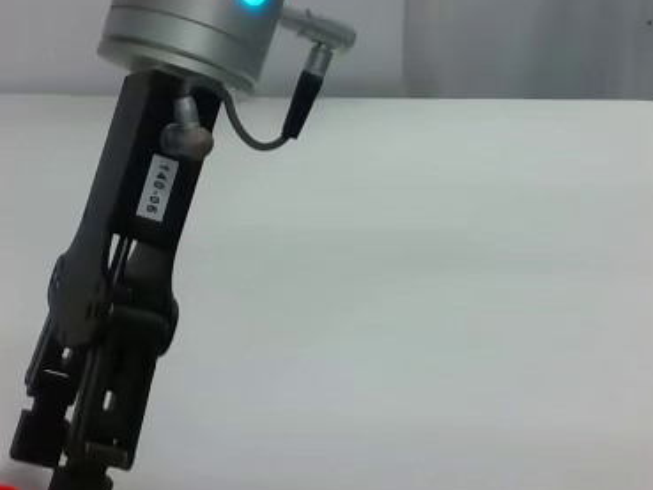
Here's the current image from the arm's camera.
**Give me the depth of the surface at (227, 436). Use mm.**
427 mm

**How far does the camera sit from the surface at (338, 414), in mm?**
442 mm

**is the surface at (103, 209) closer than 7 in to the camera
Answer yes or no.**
no

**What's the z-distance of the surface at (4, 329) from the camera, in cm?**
50.2 cm

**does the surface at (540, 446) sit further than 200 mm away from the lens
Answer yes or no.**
yes

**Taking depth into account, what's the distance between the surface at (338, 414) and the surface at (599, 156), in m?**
0.330 m

